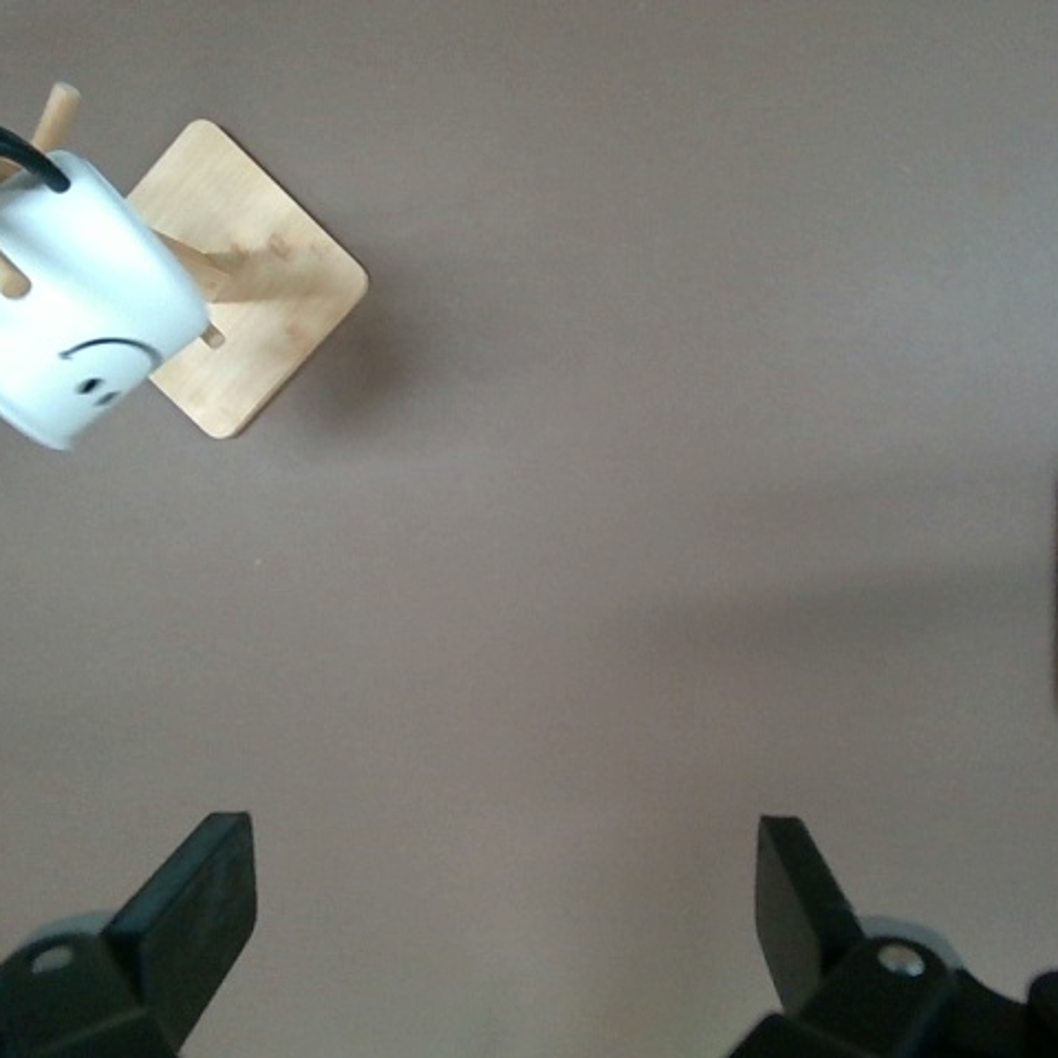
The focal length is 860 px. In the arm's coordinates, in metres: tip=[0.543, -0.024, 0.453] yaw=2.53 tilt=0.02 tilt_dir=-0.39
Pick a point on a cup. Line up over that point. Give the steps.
Cup: pixel (34, 298)
Going straight down, the gripper lands at: (559, 565)
Offset right in the image: about -0.181 m
Offset up in the image: about 0.138 m
Image right, in the arm's axes = (cos(yaw), sin(yaw)) = (cos(2.53), sin(2.53)) = (-0.819, 0.574)
Image up, in the arm's axes = (-sin(yaw), cos(yaw)) = (-0.574, -0.819)
Move = offset right * image right + offset up * image up = -0.181 * (-0.819, 0.574) + 0.138 * (-0.574, -0.819) = (0.069, -0.217) m
New position = tip + move = (0.543, -0.024) + (0.069, -0.217) = (0.612, -0.241) m
Length of the move = sqrt(0.069^2 + (-0.217)^2) = 0.228 m
Already lined up (within 0.02 m)? 0.228 >= 0.02, so no
